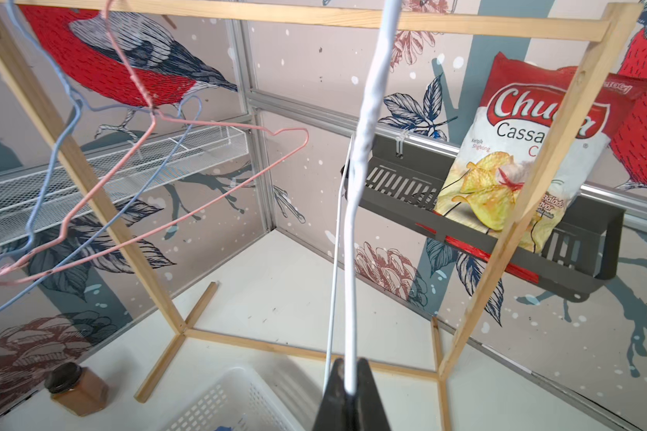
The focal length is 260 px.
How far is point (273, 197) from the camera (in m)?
0.913
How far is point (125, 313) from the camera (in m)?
0.666
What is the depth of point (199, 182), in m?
0.710
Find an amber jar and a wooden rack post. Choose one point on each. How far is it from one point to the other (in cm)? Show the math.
Amber jar: pixel (74, 385), depth ≈ 44.5 cm
Wooden rack post: pixel (606, 33), depth ≈ 19.6 cm
Difference in the image plane ≈ 77.2 cm
Depth difference = 44.5 - 19.6 = 24.9 cm
Straight-line distance = √(difference in the image plane² + depth difference²) = √(77.2² + 24.9²) = 81.1 cm
